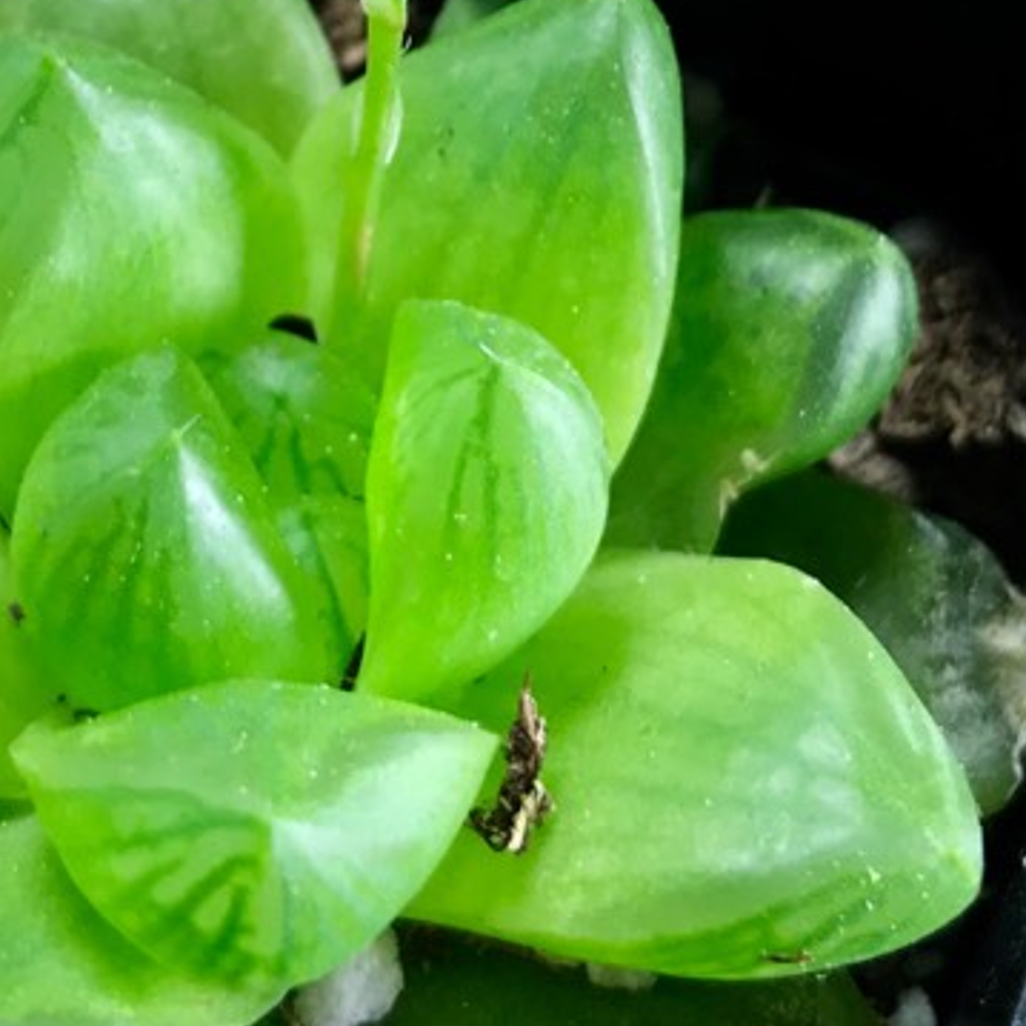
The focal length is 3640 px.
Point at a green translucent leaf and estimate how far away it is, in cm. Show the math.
Pixel: (721, 784)
Endpoints: (464, 710), (973, 801)
Size in the image = √((973 − 464)² + (801 − 710)²) = 517 px
Real size ≈ 2.0 cm
Depth = focal length × real size / size in the image = 3640 × 2.0 / 517 = 14.1 cm
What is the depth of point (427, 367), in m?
0.14
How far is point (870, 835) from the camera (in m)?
0.14
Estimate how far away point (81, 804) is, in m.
0.14
